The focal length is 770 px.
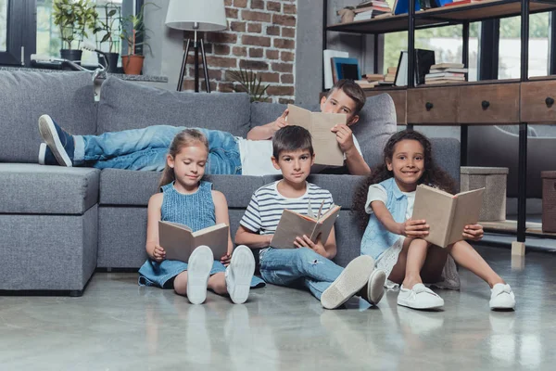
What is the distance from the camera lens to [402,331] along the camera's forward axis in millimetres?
2232

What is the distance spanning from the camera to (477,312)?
2549 mm

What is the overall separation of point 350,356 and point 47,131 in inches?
69.0

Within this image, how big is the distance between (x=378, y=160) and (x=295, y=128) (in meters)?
0.73

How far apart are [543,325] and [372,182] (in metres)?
0.99

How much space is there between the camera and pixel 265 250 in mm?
2988

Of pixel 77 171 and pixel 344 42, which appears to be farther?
pixel 344 42

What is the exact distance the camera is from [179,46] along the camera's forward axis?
515cm

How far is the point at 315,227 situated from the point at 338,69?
2801mm

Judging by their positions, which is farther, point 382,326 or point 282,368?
point 382,326

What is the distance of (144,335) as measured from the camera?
2.10 metres

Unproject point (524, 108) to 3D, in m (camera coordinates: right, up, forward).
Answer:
(1.25, 0.39, 3.93)

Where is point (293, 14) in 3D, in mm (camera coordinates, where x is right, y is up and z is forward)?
(111, 1236, 5598)

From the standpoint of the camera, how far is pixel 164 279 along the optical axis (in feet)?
9.20

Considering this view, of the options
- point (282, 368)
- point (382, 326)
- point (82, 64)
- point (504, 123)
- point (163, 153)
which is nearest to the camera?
point (282, 368)

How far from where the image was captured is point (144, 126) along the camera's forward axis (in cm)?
373

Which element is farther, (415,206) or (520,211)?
(520,211)

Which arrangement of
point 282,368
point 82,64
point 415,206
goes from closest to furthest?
point 282,368 < point 415,206 < point 82,64

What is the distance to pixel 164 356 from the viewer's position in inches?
74.4

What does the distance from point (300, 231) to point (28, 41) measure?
9.85 ft

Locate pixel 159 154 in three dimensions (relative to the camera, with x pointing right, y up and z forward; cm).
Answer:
(-51, 13, 332)

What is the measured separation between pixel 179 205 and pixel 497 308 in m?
1.22

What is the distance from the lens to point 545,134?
6543 mm
